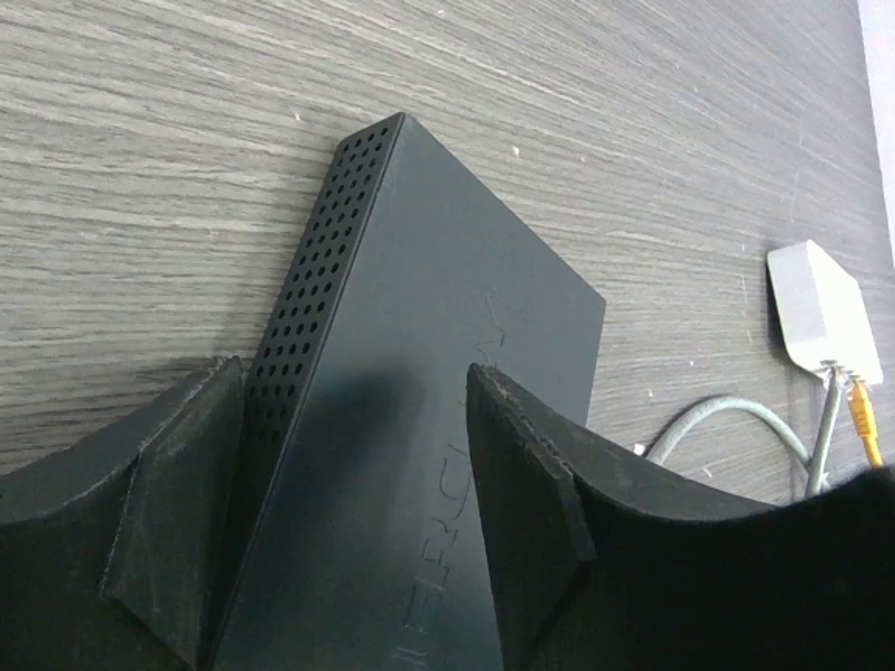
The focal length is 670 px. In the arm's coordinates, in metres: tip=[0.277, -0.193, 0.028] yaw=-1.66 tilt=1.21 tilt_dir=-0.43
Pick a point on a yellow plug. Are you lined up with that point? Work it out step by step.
Yellow plug: pixel (858, 397)
Where the gripper would land if lowered straight down: (349, 382)
Gap right in the image: about 0.400 m
Gap up in the image: about 0.014 m (measured in the arm's xy plane; from this camera angle, the point appears below the landing spot)
Image right, in the arm's axes = (cos(yaw), sin(yaw)) = (cos(-1.66), sin(-1.66)) = (-0.089, -0.996)
Image up, in the arm's axes = (-sin(yaw), cos(yaw)) = (0.996, -0.089)
Move = gap right * image right + gap up * image up = 0.400 * (-0.089, -0.996) + 0.014 * (0.996, -0.089) = (-0.022, -0.400) m
New position = tip + move = (0.277, -0.193) + (-0.022, -0.400) = (0.255, -0.593) m
Length of the move = sqrt((-0.022)^2 + (-0.400)^2) = 0.401 m
Lined up (within 0.02 m)? 0.401 >= 0.02, so no
